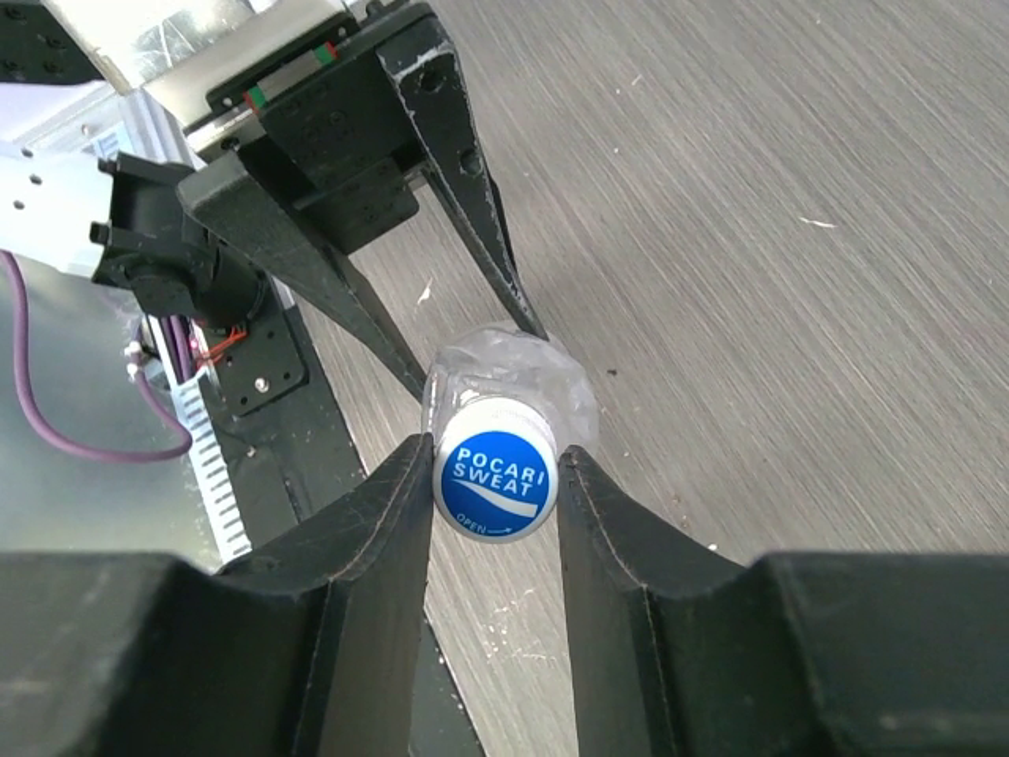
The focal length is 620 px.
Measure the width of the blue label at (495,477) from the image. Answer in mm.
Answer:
approximately 23 millimeters
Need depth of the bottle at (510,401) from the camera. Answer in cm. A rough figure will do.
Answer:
approximately 15 centimeters
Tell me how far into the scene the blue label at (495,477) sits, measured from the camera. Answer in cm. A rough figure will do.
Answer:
approximately 14 centimeters
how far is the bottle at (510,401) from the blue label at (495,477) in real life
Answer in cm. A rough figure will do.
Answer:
approximately 2 centimeters
